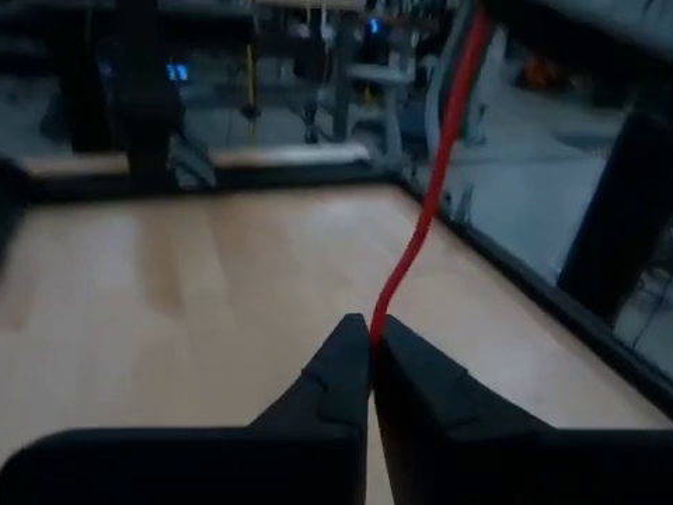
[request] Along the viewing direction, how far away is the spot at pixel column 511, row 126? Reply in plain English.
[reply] Seen from the camera, the spot at pixel column 511, row 126 lies at a depth of 4.382 m.
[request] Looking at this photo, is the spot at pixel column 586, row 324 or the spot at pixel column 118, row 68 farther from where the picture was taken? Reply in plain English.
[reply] Given the spot at pixel column 586, row 324 and the spot at pixel column 118, row 68, the farther one from the lens is the spot at pixel column 118, row 68.
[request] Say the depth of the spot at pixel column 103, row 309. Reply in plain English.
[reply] The spot at pixel column 103, row 309 sits 0.404 m from the camera.
